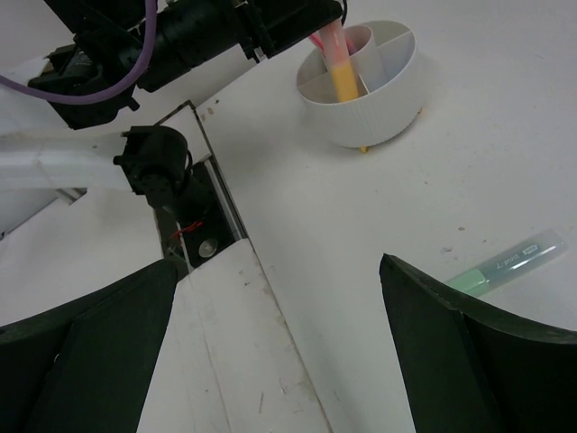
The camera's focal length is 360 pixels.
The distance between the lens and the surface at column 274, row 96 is 62.0 centimeters.
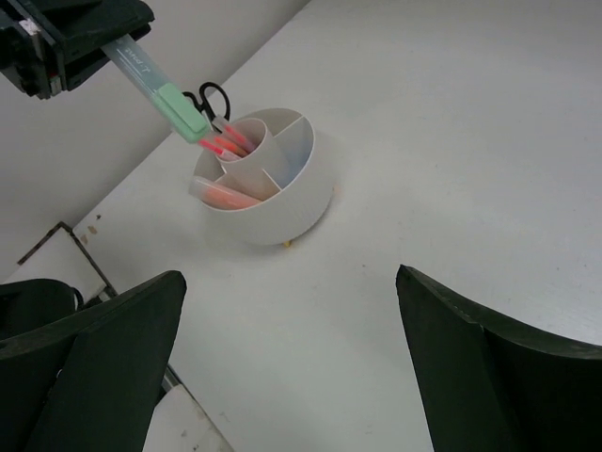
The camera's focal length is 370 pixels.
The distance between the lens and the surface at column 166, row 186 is 58.8 centimeters.
